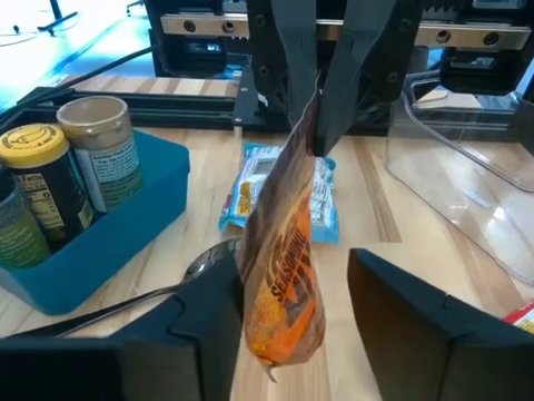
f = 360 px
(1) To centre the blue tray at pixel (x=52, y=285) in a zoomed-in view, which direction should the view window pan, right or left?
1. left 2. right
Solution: 1.
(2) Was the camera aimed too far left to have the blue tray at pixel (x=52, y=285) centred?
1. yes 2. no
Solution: 2.
